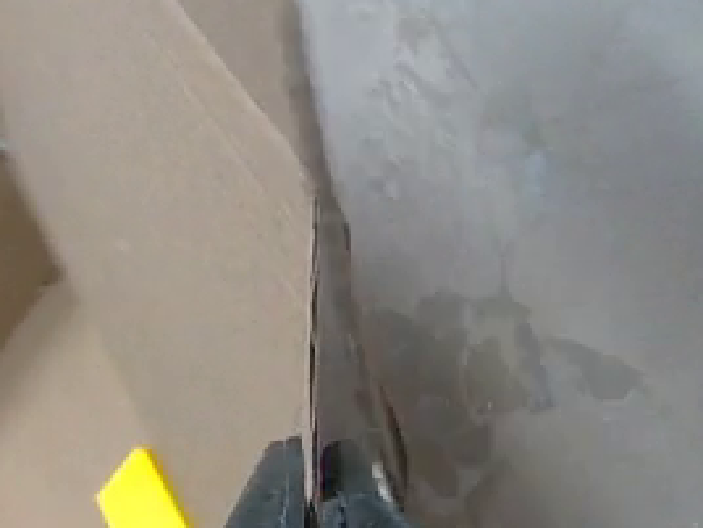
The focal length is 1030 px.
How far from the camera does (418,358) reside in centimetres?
35.9

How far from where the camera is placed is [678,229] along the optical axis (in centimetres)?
30.7

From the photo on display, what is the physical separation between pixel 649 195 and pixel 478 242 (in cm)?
6.4

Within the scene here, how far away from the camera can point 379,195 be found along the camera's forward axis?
1.323 feet

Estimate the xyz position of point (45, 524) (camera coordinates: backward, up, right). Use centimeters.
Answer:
(-42.1, -10.9, -12.8)

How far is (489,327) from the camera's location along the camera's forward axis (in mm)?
342

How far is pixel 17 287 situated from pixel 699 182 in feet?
1.037

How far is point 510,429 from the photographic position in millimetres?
322

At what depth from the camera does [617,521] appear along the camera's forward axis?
287 millimetres

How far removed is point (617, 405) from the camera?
30.0cm

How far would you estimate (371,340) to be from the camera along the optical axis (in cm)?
37.7

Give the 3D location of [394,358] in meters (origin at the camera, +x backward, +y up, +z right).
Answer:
(-0.367, -0.034, 0.015)

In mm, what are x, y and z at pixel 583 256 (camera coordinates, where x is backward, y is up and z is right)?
(-327, 2, 73)

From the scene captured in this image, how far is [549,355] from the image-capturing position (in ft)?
1.057
